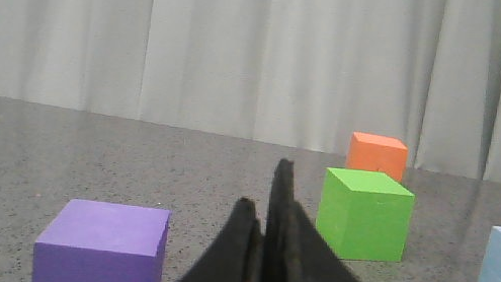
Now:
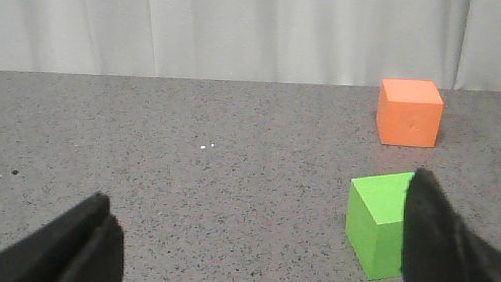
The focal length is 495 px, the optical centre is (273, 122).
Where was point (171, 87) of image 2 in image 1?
[151, 127]
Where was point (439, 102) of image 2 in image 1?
[404, 149]
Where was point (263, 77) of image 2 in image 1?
[239, 134]
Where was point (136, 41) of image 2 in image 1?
[126, 82]
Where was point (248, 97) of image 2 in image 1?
[224, 143]
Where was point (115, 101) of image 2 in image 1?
[96, 126]
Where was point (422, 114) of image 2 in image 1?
[388, 157]
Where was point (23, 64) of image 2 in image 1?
[9, 91]
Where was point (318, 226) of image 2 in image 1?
hidden
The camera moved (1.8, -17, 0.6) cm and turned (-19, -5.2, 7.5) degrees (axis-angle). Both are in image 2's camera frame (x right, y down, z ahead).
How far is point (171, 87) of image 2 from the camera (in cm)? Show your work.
Same point in image 1: (151, 127)
Lens distortion: small
Without the rotation = (151, 127) rotated by (19, 5.2, -7.5) degrees = (184, -27)
Disparity in y = -27 - 87 = -114 px
Pixels from centre = -27 - 122 = -149 px
Depth = (focal length * move down - pixels from centre * move ahead) / disparity = (495 * (-17) - (-149) * 0.6) / (-114) = (-8415 - (-89.4)) / (-114) = -8325.6 / (-114) = 73.0 cm
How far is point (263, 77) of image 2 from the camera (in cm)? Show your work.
Same point in image 1: (239, 134)
Lens distortion: small
Without the rotation = (239, 134) rotated by (19, 5.2, -7.5) degrees = (275, -33)
Disparity in y = -33 - 77 = -110 px
Pixels from centre = -33 - 122 = -155 px
Depth = (focal length * move down - pixels from centre * move ahead) / disparity = (495 * (-17) - (-155) * 0.6) / (-110) = (-8415 - (-93)) / (-110) = -8322 / (-110) = 75.7 cm
